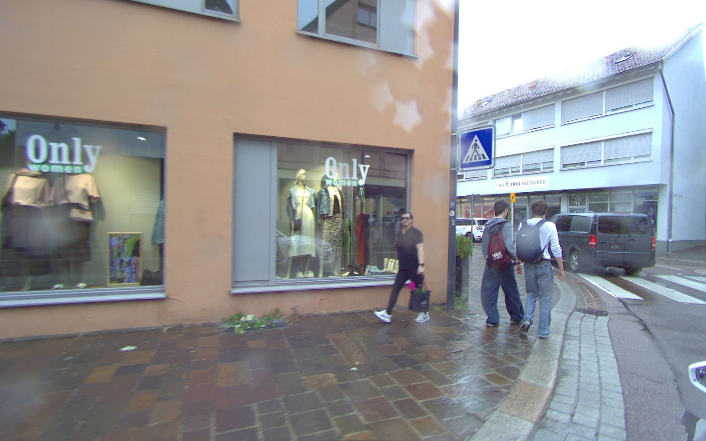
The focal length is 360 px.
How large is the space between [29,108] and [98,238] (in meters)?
1.82

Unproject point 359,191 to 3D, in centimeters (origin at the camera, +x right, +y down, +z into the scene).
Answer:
(16, -147, 1735)

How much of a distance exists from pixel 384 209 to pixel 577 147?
19.6 metres

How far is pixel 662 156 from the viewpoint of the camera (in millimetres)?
18679

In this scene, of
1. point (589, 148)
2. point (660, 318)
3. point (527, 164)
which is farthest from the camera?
point (527, 164)

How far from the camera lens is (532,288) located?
4.91 m

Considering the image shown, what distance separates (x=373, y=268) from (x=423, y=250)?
1.40 metres

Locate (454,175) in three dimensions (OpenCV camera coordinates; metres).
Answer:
(1.65, -0.77, 6.05)

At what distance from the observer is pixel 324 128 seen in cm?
570

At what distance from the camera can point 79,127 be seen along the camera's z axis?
16.7 feet

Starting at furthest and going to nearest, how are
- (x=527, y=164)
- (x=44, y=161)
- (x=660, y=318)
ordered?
(x=527, y=164) → (x=660, y=318) → (x=44, y=161)

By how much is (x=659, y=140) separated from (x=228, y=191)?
72.4ft

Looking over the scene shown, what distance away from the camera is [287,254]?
6089 millimetres

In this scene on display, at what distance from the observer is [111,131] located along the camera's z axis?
17.6ft

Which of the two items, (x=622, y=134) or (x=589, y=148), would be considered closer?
(x=622, y=134)

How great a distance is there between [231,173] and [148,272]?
6.03 feet

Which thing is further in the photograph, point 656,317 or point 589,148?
point 589,148

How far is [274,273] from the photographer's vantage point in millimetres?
5955

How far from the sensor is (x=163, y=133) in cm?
490

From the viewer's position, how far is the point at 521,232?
4685 millimetres

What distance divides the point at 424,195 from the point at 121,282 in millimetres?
4787

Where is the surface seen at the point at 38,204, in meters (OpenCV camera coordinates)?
(-4.40, -0.25, 5.02)

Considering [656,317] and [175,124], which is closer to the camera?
[175,124]
